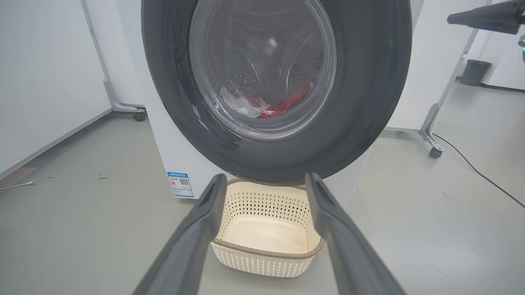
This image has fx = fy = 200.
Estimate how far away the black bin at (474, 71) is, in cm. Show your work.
Actual size ~ 29.7 cm
Edges: (468, 84), (480, 61)
Size in pixels = sqrt((480 - 468)**2 + (84 - 61)**2) = 26 px
Depth = focal length * actual size / size in pixels = 200 * 29.7 / 26 = 228.5 cm
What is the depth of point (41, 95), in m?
0.78
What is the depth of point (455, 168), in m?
0.96
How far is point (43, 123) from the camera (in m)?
0.81
